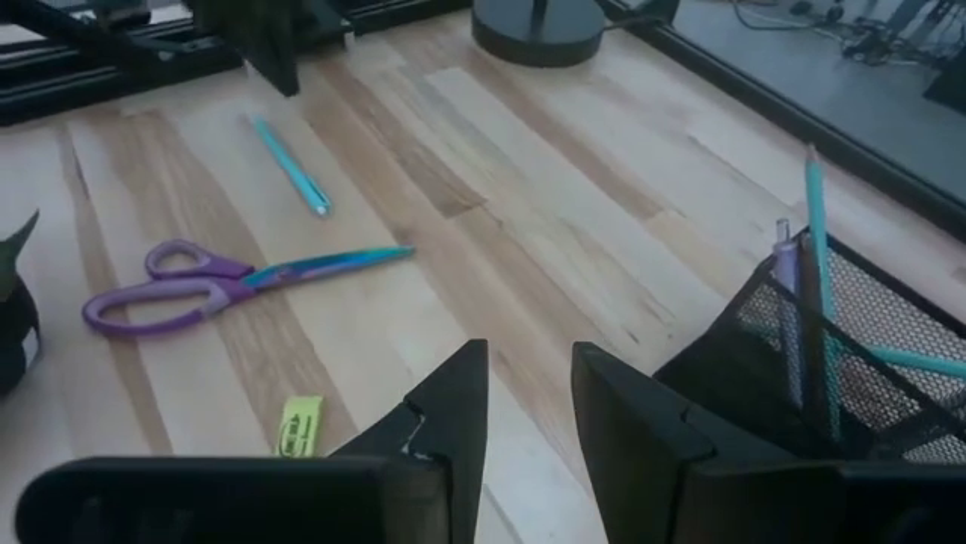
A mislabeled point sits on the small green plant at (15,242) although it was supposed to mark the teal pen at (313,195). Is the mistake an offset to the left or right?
left

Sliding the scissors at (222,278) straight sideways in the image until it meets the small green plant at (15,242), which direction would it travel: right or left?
left

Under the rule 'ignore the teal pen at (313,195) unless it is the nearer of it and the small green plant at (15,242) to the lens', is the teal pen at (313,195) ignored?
yes

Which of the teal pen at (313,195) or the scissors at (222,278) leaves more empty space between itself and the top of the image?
the scissors

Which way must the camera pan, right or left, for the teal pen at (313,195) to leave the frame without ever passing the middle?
right

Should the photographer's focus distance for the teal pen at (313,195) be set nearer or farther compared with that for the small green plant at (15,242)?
farther

